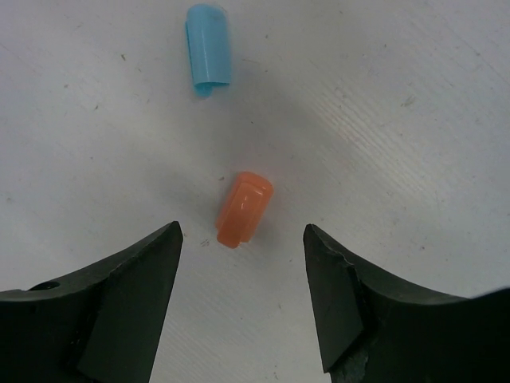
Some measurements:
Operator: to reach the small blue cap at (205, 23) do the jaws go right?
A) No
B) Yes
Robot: A
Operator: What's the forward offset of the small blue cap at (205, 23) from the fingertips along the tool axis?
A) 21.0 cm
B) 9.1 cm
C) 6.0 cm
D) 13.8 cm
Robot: B
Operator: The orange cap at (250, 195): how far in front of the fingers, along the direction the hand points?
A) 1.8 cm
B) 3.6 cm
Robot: B
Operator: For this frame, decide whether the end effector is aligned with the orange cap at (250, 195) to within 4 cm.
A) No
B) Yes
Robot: B
